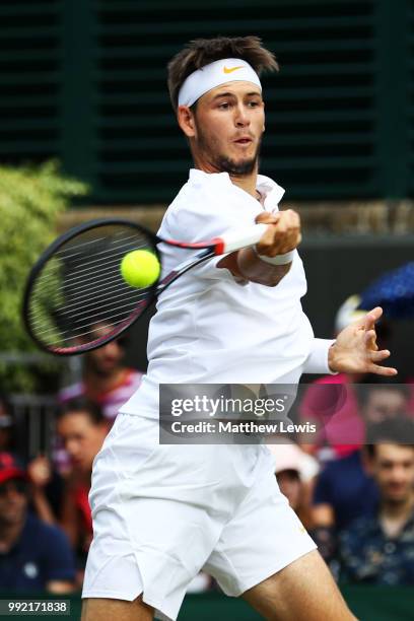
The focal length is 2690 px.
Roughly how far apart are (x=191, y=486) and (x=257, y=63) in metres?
1.48

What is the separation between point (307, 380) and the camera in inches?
524

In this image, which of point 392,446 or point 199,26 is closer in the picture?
point 392,446

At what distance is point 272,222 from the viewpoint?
700 centimetres

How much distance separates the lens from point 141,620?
23.9 ft

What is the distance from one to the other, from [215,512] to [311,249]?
288 inches

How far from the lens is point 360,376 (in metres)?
12.6

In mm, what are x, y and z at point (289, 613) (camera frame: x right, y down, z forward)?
(241, 882, 7820)

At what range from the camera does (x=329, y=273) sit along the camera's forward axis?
14727 mm

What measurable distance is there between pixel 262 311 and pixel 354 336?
0.43m

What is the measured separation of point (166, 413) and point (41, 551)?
183 inches

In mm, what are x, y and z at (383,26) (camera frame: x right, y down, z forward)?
(1092, -1760, 16672)

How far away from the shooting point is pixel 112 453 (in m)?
7.66

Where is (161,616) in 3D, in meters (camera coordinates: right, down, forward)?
(-0.13, 0.85, 7.45)

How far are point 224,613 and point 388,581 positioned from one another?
1.33m

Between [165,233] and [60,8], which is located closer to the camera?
[165,233]

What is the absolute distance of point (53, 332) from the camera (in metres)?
7.98

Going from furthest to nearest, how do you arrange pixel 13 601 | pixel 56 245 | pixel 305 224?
pixel 305 224 → pixel 13 601 → pixel 56 245

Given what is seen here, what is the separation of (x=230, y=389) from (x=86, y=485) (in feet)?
17.5

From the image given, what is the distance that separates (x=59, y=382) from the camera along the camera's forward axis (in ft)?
48.9

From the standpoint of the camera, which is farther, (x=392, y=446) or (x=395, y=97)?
(x=395, y=97)

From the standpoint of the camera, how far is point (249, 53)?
8195 millimetres

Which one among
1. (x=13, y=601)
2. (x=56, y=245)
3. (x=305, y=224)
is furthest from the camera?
(x=305, y=224)
